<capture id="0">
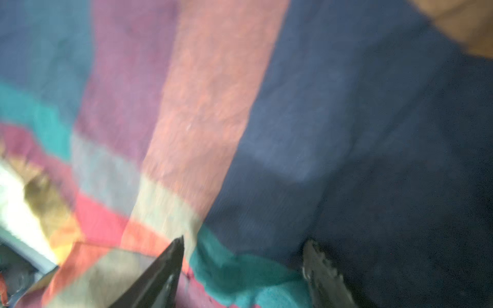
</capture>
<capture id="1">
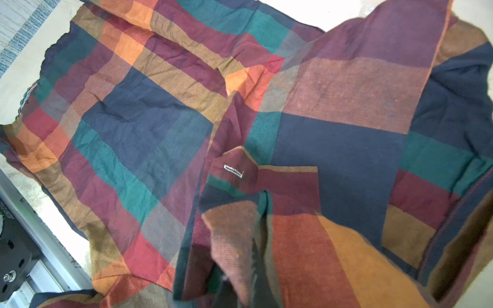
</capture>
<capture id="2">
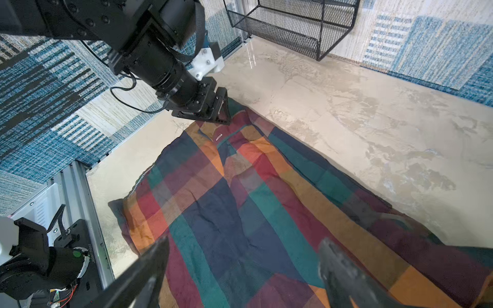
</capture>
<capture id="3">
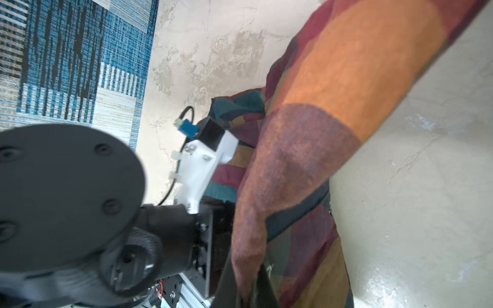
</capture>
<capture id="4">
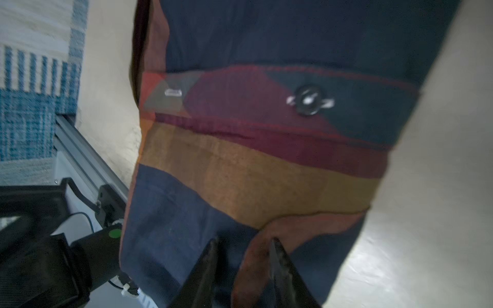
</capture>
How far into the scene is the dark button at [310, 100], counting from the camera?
0.083 meters
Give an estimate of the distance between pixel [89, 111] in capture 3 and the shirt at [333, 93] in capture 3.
0.691 meters
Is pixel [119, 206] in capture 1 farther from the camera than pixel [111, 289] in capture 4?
no
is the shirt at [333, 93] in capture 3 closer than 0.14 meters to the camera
yes
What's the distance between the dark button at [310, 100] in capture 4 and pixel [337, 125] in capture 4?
0.017 meters
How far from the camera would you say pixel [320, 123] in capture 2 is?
0.390 meters
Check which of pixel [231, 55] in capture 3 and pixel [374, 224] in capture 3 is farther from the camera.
pixel [231, 55] in capture 3
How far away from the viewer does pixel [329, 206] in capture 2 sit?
0.271 meters
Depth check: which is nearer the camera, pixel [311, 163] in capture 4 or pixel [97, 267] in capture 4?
pixel [311, 163] in capture 4
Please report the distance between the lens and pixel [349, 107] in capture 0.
0.073 meters
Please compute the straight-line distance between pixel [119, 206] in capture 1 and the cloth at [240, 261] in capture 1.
0.227 meters
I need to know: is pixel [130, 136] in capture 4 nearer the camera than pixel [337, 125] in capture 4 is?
no
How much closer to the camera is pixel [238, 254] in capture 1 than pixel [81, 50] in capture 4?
0.283 meters
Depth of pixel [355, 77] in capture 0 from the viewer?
0.070 meters
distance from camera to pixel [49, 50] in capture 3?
0.442 meters
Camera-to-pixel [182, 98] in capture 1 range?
0.245 meters
